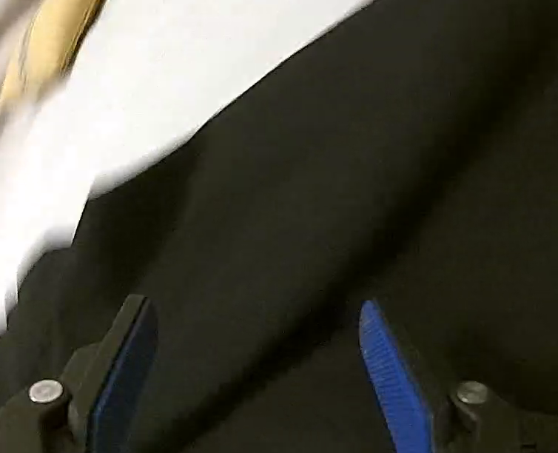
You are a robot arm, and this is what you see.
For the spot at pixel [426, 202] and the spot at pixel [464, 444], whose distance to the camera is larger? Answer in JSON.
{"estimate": "spot at pixel [426, 202]"}
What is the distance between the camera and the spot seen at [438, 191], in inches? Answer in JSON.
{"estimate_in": 6.4}
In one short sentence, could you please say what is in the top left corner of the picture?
It is a yellowish object that is only partly in view, so I can't tell exactly what it is.
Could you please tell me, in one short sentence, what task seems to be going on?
The gripper seems to be reaching for or handling a piece of dark cloth.
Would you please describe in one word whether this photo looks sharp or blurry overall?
Blurry
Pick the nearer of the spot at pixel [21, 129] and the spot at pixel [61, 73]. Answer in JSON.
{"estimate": "spot at pixel [61, 73]"}
